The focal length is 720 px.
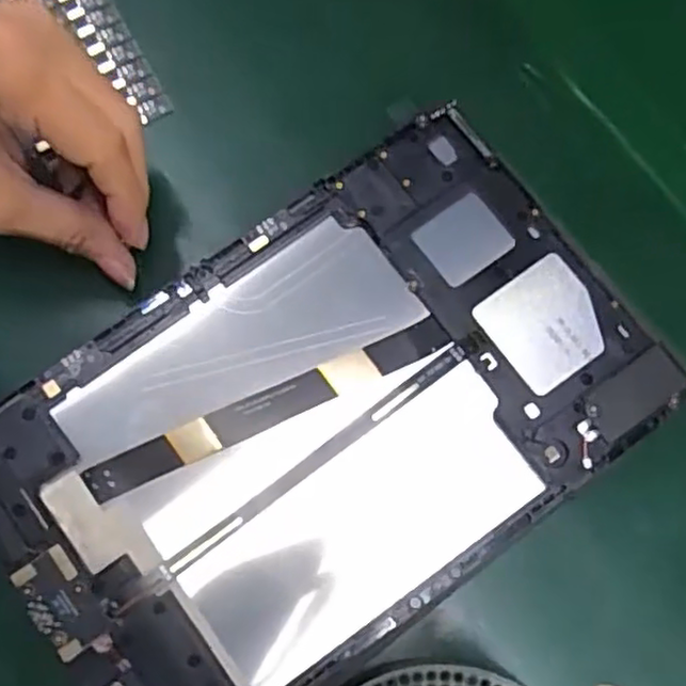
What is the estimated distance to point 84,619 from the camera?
23.8 centimetres

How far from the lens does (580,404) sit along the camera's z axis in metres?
0.27

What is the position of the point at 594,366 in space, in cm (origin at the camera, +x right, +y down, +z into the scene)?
(9.4, 1.0, 27.5)

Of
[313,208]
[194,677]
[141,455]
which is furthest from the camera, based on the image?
[313,208]

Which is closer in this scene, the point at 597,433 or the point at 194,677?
the point at 194,677

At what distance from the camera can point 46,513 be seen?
25.1cm

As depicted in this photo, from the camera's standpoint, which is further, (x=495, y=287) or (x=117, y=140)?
(x=495, y=287)

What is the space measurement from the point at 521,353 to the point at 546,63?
0.464 ft

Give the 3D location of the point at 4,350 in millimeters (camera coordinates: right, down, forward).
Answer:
(-144, 4, 300)

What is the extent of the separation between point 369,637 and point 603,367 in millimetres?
132

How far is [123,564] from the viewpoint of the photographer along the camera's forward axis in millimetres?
244

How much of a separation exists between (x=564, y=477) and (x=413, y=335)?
0.247 ft

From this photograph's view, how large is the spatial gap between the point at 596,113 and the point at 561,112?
1.5 cm

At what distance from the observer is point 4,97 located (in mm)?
232

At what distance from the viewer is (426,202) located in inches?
11.41

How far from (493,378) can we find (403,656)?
11.0 centimetres

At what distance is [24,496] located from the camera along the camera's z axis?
0.824 feet

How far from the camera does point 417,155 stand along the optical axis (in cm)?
29.5

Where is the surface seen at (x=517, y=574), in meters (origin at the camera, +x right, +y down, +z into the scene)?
(0.069, 0.093, 0.280)

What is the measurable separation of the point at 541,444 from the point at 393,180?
116mm

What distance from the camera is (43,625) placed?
0.24 metres

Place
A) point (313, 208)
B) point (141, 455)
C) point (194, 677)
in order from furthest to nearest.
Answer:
1. point (313, 208)
2. point (141, 455)
3. point (194, 677)
